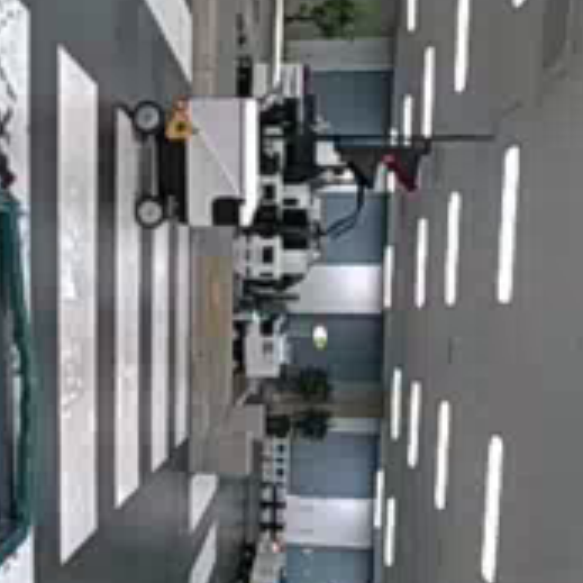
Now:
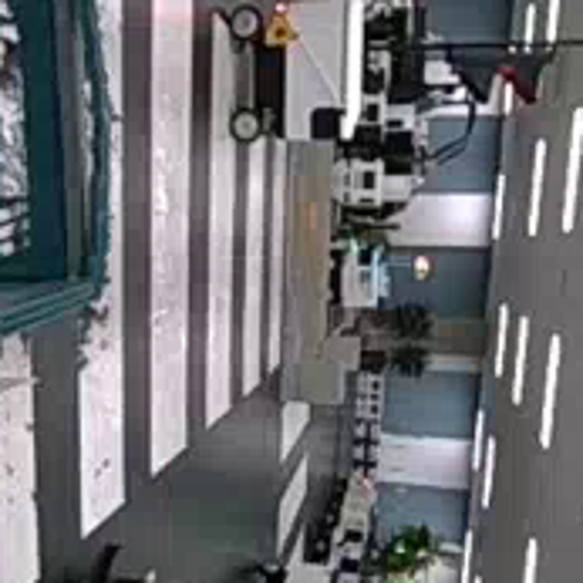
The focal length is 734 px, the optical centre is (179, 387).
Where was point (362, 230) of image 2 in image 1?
[263, 301]
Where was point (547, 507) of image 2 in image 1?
[445, 567]
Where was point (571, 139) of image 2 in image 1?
[449, 221]
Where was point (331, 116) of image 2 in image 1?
[231, 205]
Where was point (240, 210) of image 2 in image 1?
[146, 291]
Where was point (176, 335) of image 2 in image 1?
[85, 416]
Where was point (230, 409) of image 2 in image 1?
[139, 487]
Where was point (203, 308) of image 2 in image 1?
[111, 387]
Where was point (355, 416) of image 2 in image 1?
[262, 480]
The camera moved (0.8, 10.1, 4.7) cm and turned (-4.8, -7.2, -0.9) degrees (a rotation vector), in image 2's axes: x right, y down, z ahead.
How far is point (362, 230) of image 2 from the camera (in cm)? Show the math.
Match in image 1: (263, 301)
Lens distortion: small
Corrected for the turn = (263, 301) rotated by (4.8, 7.2, 0.9) degrees = (362, 237)
Shift in y = 237 - 230 = 7 px, too small to triangulate
Depth ≈ 997.0 cm
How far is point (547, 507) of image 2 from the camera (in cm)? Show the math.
Match in image 1: (445, 567)
Lens distortion: small
Corrected for the turn = (445, 567) rotated by (4.8, 7.2, 0.9) degrees = (547, 516)
Shift in y = 516 - 507 = 9 px, too small to triangulate
Depth ≈ 776.2 cm
